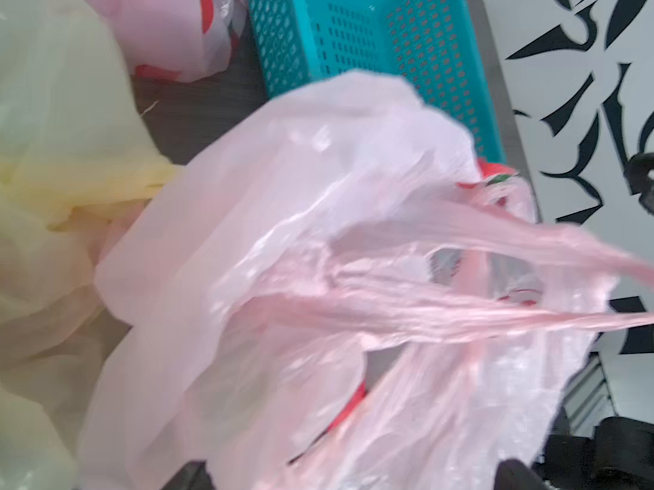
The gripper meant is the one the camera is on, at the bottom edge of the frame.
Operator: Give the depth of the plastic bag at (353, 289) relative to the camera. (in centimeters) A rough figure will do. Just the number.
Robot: 14
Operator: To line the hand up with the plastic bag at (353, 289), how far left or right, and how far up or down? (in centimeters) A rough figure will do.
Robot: 0 to the right, then 2 up
